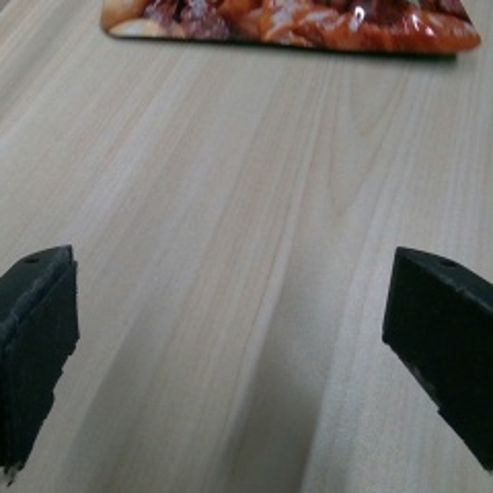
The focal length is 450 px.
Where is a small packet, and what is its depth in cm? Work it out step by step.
Position in the image: (387, 25)
Edges: (103, 26), (471, 26)
Apparent size = 471 - 103 = 368 px
Actual size ≈ 15.7 cm
Distance from the camera = focal length × actual size / apparent size = 450 × 15.7 / 368 = 19.2 cm
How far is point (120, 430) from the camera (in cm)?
11.8
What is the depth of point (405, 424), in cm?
12.3
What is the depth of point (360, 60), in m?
0.19
